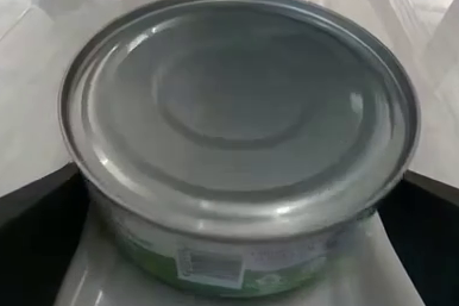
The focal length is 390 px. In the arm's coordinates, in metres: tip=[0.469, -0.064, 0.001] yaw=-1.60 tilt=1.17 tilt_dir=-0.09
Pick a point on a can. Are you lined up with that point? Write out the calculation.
Can: at (239, 122)
Going straight down, the gripper lands at: (233, 179)
Error right in the image ≈ -0.004 m
Error up in the image ≈ -0.004 m
Image right, in the arm's axes = (cos(yaw), sin(yaw)) = (cos(-1.60), sin(-1.60)) = (-0.029, -1.000)
Image up, in the arm's axes = (-sin(yaw), cos(yaw)) = (1.000, -0.029)
Move = error right · image right + error up · image up = -0.004 · (-0.029, -1.000) + (-0.004) · (1.000, -0.029) = (-0.004, 0.004) m
New position = tip + move = (0.469, -0.064) + (-0.004, 0.004) = (0.465, -0.060) m
Length of the move = √((-0.004)² + 0.004²) = 0.006 m
Lined up (within 0.02 m)? 0.006 < 0.02, so yes
